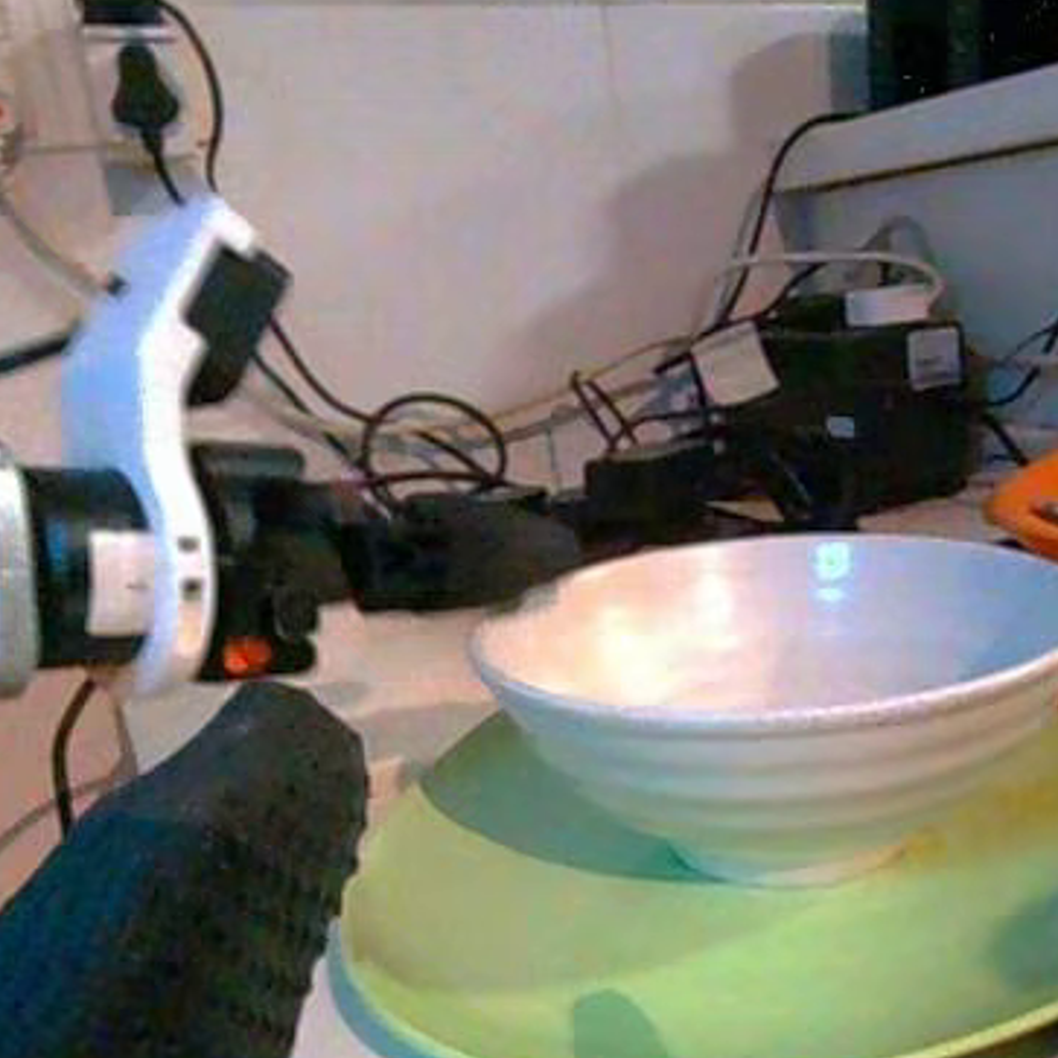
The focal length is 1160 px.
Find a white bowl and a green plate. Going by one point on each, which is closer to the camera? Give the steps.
White bowl: pixel (677, 668), depth: about 35.5 cm
Green plate: pixel (529, 937), depth: about 28.4 cm
Depths: 28.4 < 35.5
Closer: green plate
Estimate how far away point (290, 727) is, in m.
0.09
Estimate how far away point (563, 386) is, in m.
0.83
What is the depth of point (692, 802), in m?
0.25
